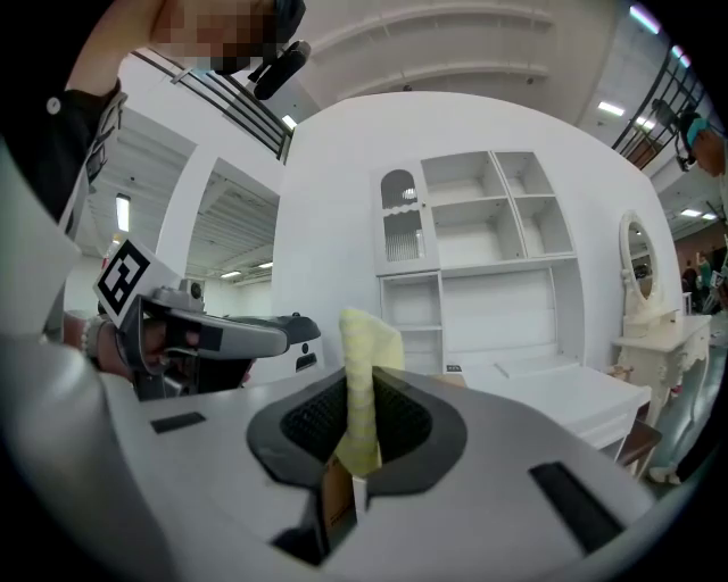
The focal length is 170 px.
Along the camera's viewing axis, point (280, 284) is 1467 mm out.
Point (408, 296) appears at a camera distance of 1006 mm.
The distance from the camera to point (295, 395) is 65 mm.
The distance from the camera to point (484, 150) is 670 mm.
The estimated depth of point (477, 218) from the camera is 841 mm.
